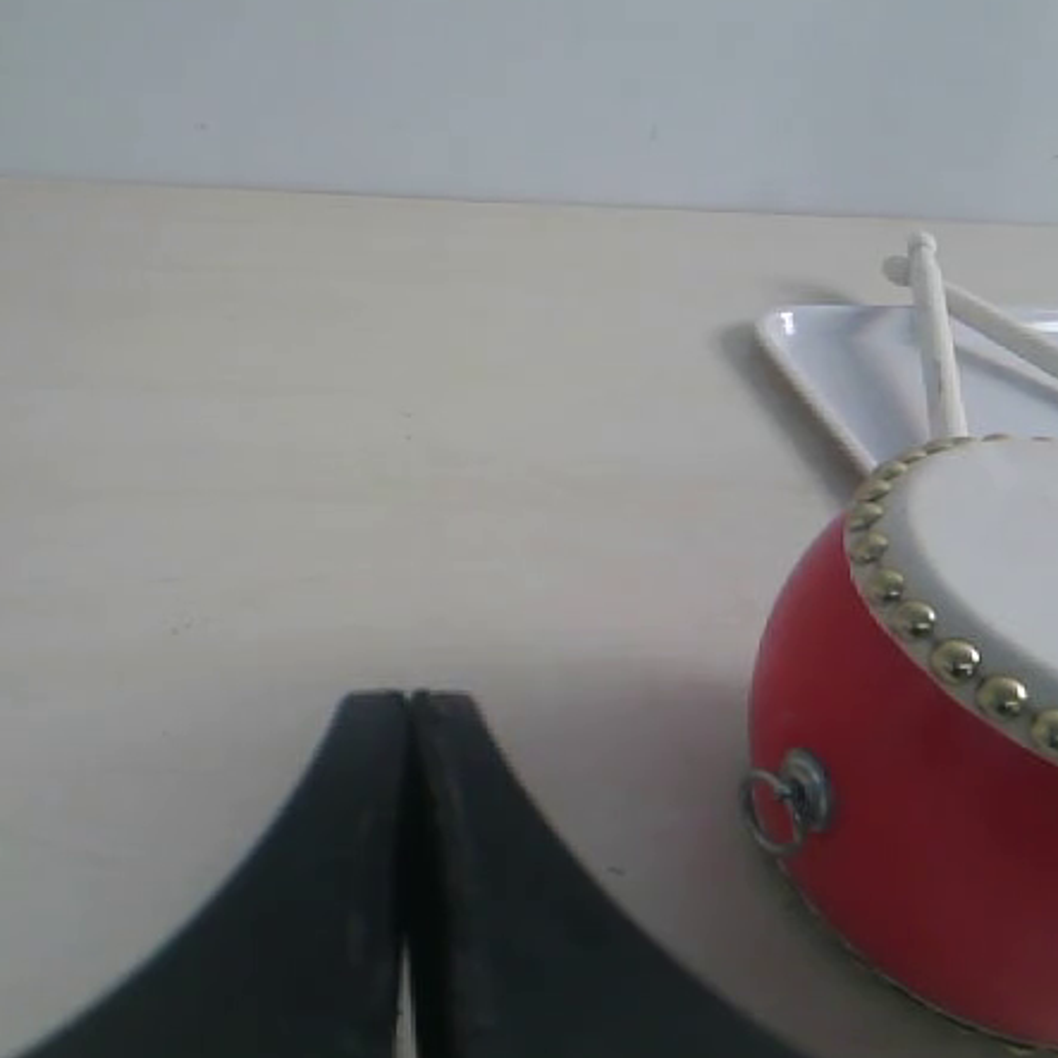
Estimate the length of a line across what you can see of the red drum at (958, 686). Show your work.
Physical size ≈ 13.8 cm
Endpoints: (958, 440), (958, 1018)
Size in pixels = 1018 - 440 = 578 px
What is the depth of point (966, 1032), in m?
0.288
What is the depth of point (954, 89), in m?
0.667
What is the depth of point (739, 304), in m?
0.602
